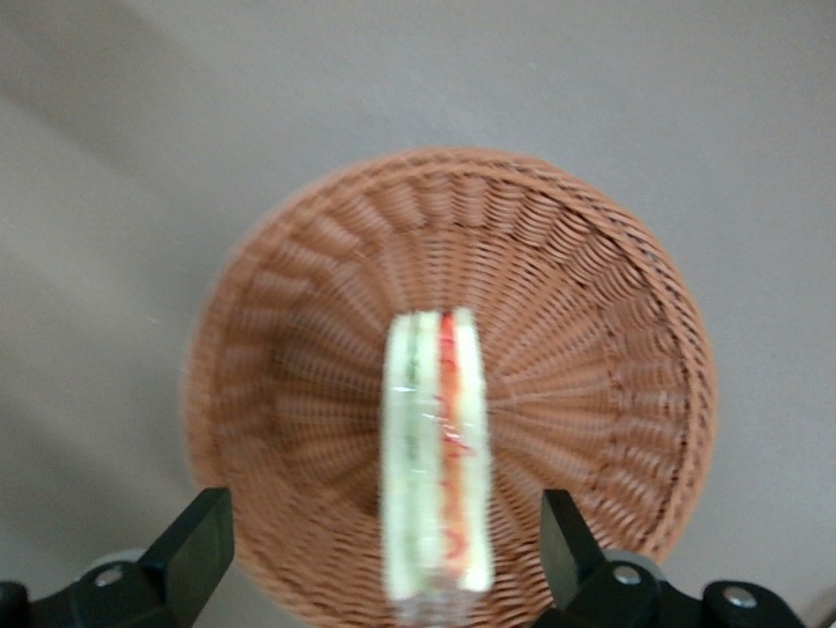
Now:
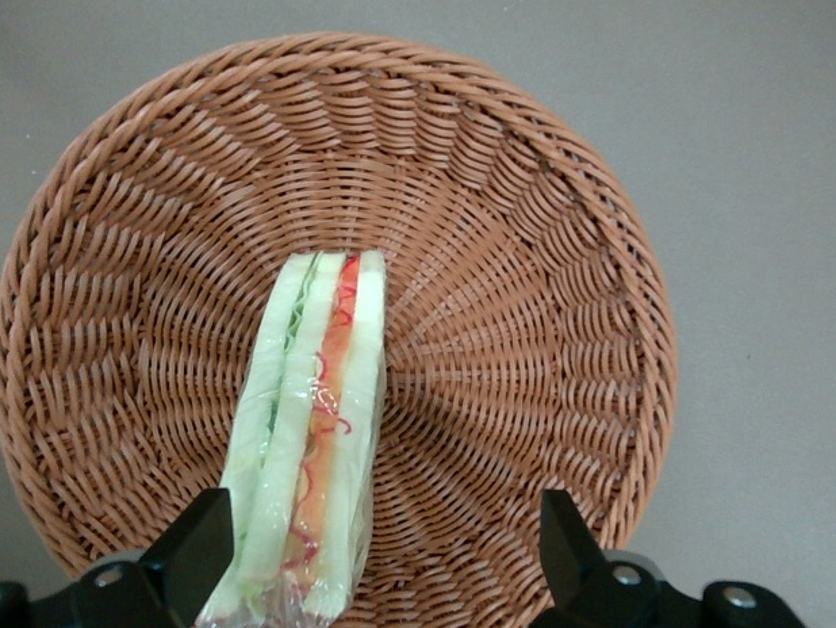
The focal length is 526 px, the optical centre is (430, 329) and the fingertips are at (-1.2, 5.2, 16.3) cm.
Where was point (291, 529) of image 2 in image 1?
[443, 531]
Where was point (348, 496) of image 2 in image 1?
[480, 503]
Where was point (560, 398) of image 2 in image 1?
[619, 406]
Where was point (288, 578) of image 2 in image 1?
[450, 566]
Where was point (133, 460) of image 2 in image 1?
[279, 487]
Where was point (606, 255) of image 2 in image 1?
[649, 293]
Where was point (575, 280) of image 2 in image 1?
[624, 312]
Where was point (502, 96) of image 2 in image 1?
[558, 183]
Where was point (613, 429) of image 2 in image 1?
[667, 430]
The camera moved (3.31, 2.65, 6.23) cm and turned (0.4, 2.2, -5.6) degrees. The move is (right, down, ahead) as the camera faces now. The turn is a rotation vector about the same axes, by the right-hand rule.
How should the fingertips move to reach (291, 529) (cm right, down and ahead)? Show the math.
Match in image 1: (443, 531)
Lens distortion: small
With the camera's turn undone = (443, 531) rotated by (-0.4, -2.2, 5.6) degrees = (403, 535)
Parallax in x = 403 - 291 = 112 px
Pixels from centre = 403 - 430 = -27 px
Depth = (focal length × move right - pixels from centre × move ahead) / parallax = (526 × 3.31 - (-27) × 6.23) / 112 = (1741.06 - (-168.21)) / 112 = 1909.27 / 112 = 17.0 cm
Right of the camera = (x - centre x) × depth / focal length = (291 - 430) × 17.0 / 526 = -4.5 cm
Down from the camera = (y - centre y) × depth / focal length = (529 - 329) × 17.0 / 526 = 6.5 cm
From the fingertips = (right, down, depth) - fingertips = (-4.5, 6.5, 17.0) - (-1.2, 5.2, 16.3) = (-3.3, 1.3, 0.7) cm
Would the fingertips close on that exact spot? maybe
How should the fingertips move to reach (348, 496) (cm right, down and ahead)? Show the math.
Match in image 1: (480, 503)
Lens distortion: small
With the camera's turn undone = (480, 503) rotated by (-0.4, -2.2, 5.6) degrees = (442, 510)
Parallax in x = 442 - 348 = 94 px
Pixels from centre = 442 - 430 = 12 px
Depth = (focal length × move right - pixels from centre × move ahead) / parallax = (526 × 3.31 - 12 × 6.23) / 94 = (1741.06 - 74.76) / 94 = 1666.3 / 94 = 17.7 cm
Right of the camera = (x - centre x) × depth / focal length = (348 - 430) × 17.7 / 526 = -2.8 cm
Down from the camera = (y - centre y) × depth / focal length = (496 - 329) × 17.7 / 526 = 5.6 cm
From the fingertips = (right, down, depth) - fingertips = (-2.8, 5.6, 17.7) - (-1.2, 5.2, 16.3) = (-1.6, 0.4, 1.4) cm
Would the fingertips close on that exact spot? maybe
